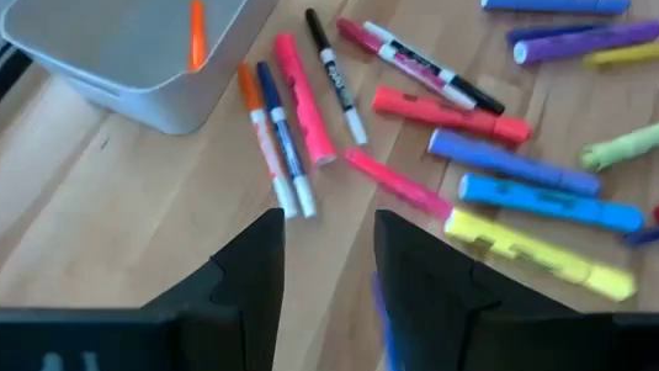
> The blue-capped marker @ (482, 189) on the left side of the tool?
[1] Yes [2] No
[2] No
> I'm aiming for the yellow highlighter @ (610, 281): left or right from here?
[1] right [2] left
[1] right
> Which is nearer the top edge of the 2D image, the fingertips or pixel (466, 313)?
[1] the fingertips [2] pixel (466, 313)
[1] the fingertips
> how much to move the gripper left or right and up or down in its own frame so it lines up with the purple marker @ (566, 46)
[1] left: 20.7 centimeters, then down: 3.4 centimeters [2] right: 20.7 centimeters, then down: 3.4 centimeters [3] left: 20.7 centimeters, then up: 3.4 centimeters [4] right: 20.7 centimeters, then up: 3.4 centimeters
[4] right: 20.7 centimeters, then up: 3.4 centimeters
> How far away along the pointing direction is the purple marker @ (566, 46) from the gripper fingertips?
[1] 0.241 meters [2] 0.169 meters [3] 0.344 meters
[1] 0.241 meters
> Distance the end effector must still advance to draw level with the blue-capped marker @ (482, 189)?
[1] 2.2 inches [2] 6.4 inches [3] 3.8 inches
[2] 6.4 inches
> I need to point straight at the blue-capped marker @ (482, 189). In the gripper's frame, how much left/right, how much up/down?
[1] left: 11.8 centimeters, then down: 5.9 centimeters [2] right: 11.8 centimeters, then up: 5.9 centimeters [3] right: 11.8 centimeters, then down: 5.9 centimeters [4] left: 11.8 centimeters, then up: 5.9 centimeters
[3] right: 11.8 centimeters, then down: 5.9 centimeters
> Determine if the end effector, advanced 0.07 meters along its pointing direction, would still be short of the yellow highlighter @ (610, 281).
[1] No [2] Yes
[2] Yes
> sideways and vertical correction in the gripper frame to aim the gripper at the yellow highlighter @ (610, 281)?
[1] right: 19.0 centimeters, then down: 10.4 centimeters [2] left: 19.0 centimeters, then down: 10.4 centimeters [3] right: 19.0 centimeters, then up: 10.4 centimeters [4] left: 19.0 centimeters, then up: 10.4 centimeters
[1] right: 19.0 centimeters, then down: 10.4 centimeters
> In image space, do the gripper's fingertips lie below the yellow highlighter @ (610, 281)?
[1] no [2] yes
[1] no
